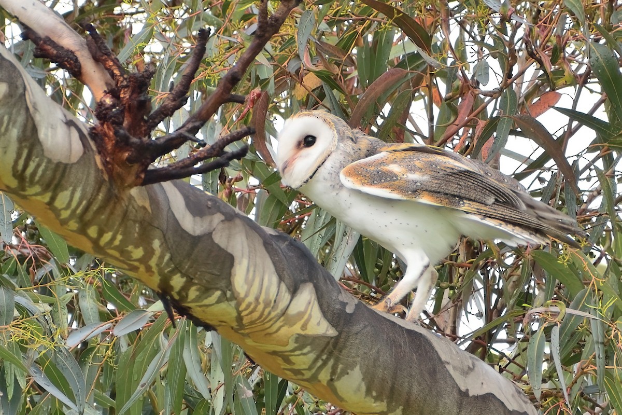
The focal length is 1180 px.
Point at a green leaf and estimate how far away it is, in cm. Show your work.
Location: (609, 199)
Edge pixels: (599, 168), (619, 253)
Size in the image = sqrt((619 - 599)^2 + (253 - 168)^2) = 87 px
Physical size: about 9.9 cm
Distance from the camera = focal length * physical size / size in the image = 1180 * 9.9 / 87 = 134.3 cm
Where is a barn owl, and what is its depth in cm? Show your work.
Location: (408, 198)
Edge pixels: (277, 153), (573, 243)
Size in the image = sqrt((573 - 277)^2 + (243 - 153)^2) = 309 px
Physical size: about 33.2 cm
Distance from the camera = focal length * physical size / size in the image = 1180 * 33.2 / 309 = 126.8 cm
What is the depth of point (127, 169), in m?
0.86
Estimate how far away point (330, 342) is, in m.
1.04
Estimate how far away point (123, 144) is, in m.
0.85
